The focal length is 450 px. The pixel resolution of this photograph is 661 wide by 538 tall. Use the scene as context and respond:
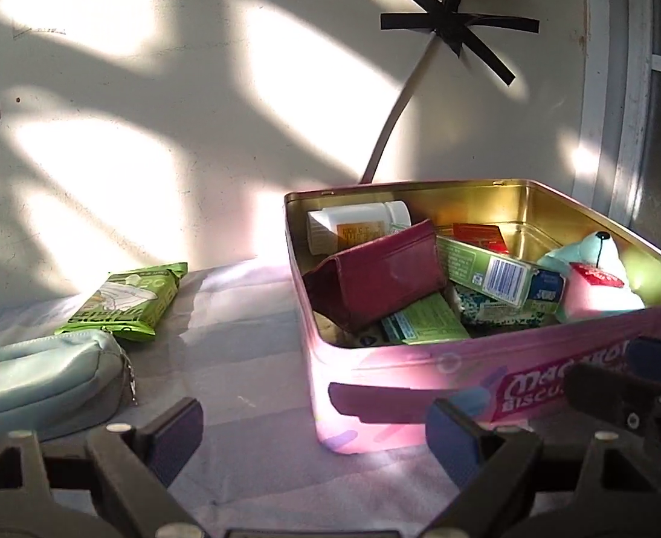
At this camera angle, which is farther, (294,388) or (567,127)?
(567,127)

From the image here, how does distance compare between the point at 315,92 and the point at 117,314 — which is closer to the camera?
the point at 117,314

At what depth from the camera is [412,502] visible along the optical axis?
209mm

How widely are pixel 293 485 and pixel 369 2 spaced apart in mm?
454

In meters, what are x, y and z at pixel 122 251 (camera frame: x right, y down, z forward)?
(-0.222, -0.021, 0.449)

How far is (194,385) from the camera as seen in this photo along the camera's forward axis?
0.978ft

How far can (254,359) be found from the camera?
1.070 feet

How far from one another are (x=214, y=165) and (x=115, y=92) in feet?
0.425

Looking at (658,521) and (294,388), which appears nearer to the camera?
(658,521)

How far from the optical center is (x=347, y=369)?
0.708ft

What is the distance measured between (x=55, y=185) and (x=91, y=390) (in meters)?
0.253

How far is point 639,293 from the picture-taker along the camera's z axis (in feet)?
1.141

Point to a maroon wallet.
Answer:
[378, 275]

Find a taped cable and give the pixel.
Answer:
[393,118]

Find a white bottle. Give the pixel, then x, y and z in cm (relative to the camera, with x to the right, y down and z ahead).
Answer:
[360,221], at (3.1, -4.9, 46.4)

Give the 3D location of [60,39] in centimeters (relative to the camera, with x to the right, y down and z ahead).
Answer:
(-25.4, -22.5, 33.5)

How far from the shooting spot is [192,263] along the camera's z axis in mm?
484

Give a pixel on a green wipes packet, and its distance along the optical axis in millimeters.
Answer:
(130, 299), 369 millimeters

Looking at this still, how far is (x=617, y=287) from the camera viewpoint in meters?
0.307

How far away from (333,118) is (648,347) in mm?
385

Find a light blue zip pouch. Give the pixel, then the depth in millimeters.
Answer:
[3, 390], 236 millimeters

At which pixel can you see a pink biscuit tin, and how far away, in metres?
[535, 390], 0.240 metres

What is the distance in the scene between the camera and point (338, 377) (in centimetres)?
21.9
